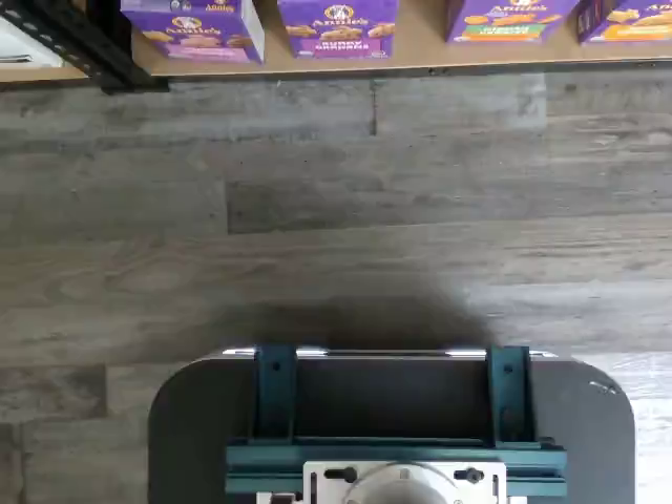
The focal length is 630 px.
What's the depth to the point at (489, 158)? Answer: Around 98.2 cm
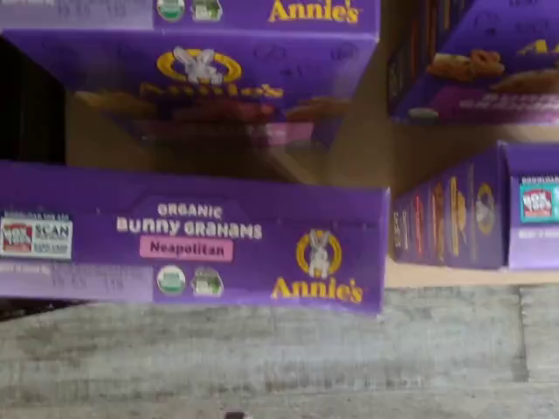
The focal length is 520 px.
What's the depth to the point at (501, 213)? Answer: Around 18.4 cm
